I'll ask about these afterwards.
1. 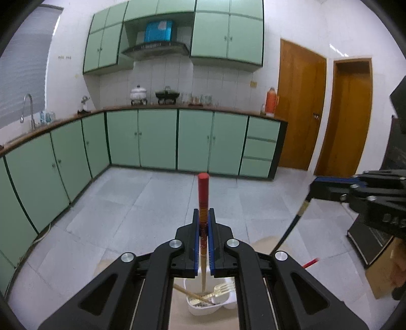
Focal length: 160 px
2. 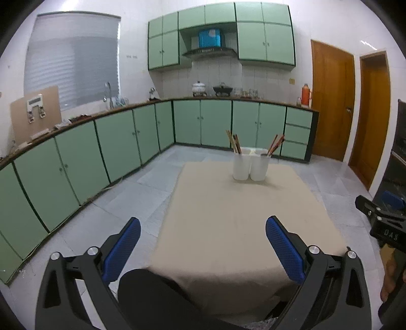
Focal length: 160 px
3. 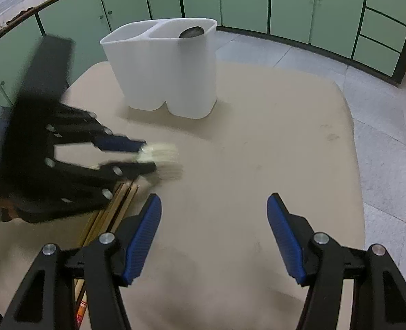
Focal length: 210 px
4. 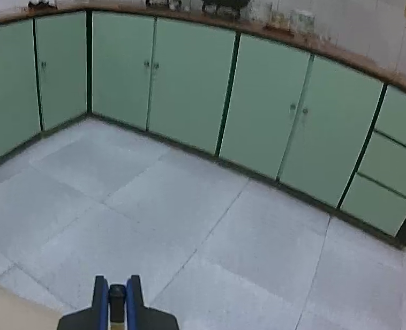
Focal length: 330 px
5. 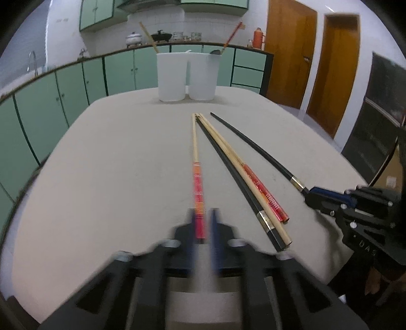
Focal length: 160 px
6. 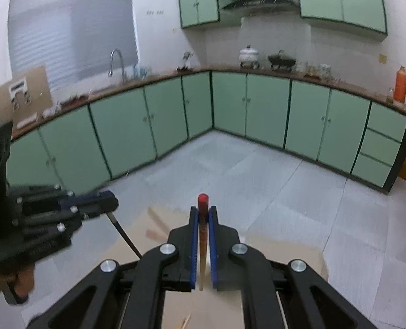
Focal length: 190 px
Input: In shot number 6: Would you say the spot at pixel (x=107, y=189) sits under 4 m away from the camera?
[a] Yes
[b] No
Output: a
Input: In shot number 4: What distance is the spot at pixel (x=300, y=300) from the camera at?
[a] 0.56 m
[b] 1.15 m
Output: b
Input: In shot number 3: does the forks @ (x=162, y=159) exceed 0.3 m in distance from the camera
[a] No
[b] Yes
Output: a
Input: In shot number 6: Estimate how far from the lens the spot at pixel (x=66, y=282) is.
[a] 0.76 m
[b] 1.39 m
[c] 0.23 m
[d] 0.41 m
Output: a
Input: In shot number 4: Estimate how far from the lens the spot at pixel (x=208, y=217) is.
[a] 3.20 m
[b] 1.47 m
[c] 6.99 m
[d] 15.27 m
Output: b
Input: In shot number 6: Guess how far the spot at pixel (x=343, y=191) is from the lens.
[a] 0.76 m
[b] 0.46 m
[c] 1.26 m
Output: c
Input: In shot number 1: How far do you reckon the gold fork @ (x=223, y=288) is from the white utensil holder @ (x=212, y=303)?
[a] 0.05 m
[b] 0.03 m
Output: b
